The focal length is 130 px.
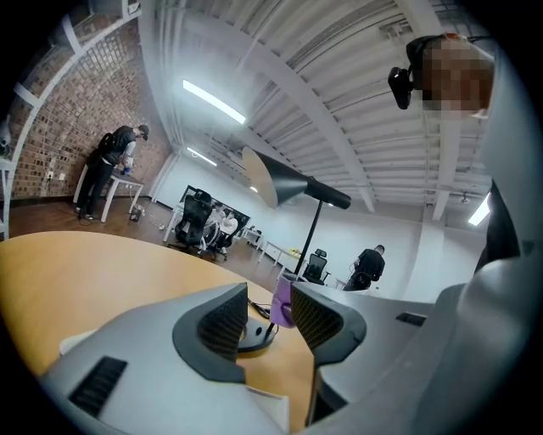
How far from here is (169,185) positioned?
12.959 ft

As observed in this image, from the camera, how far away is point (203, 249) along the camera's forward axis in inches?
71.68

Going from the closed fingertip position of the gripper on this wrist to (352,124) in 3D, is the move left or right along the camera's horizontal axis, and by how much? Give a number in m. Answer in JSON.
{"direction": "right", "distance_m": 1.244}

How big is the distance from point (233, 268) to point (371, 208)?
11.951 ft

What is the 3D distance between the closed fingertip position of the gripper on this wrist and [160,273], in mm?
450

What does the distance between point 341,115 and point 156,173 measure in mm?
5622

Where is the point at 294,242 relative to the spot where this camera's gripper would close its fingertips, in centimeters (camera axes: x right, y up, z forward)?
(85.0, -83.9, 419.7)

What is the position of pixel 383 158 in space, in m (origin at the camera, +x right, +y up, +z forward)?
(1.999, 1.027, 1.715)

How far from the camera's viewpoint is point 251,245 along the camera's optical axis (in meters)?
4.67

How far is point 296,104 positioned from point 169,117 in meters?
3.18

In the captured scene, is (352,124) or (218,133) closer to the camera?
(352,124)

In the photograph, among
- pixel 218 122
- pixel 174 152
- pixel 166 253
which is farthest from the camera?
pixel 174 152

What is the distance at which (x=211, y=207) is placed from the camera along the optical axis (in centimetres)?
171.5

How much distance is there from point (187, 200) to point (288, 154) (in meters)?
2.46

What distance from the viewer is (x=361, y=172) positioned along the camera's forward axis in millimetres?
2194

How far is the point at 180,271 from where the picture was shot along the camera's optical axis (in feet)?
1.33

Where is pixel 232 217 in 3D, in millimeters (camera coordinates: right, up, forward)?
(-836, -30, 2781)

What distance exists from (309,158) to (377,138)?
1536 millimetres

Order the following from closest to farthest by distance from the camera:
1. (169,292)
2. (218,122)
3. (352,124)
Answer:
(169,292), (352,124), (218,122)

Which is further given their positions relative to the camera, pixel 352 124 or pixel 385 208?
pixel 385 208

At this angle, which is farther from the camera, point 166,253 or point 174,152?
point 174,152

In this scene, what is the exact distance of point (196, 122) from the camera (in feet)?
9.26

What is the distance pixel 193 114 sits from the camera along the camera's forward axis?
2.48 m

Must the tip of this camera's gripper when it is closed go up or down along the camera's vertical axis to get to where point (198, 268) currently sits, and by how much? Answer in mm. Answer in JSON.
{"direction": "down", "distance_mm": 180}

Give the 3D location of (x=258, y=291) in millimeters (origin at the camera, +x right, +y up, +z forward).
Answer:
(-55, -365, 569)

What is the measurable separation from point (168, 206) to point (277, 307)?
5.33 m

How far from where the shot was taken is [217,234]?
2044mm
